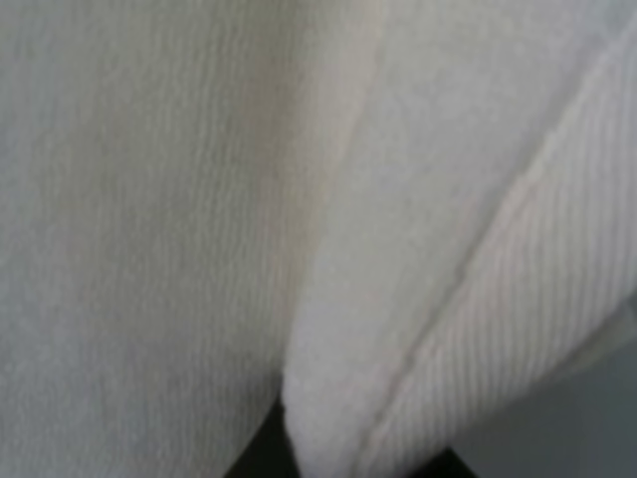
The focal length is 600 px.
Judging by depth only, is pixel (616,422) nearer to the viewer than pixel (1,212)?
A. Yes B. No
B

Distance of pixel (616,422) relative to pixel (1,212)?
A. 237 millimeters B. 141 millimeters
B

